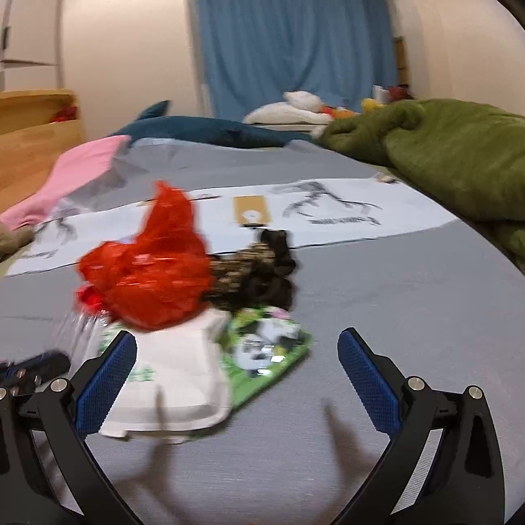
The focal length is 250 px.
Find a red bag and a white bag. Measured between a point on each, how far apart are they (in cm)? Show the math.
Red bag: at (152, 274), depth ≈ 15.4 cm
White bag: at (175, 378), depth ≈ 13.6 cm
Gap in the image plane ≈ 6.5 cm
Depth gap = 15.4 − 13.6 = 1.8 cm
Distance = √(gap in the image plane² + depth gap²) = √(6.5² + 1.8²) = 6.7 cm
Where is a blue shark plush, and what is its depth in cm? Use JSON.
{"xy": [196, 129], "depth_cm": 96.5}
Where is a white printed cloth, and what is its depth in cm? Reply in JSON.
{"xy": [316, 218], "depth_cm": 39.1}
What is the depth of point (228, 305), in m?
0.199
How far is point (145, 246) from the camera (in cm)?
15.9
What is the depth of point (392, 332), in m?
0.180
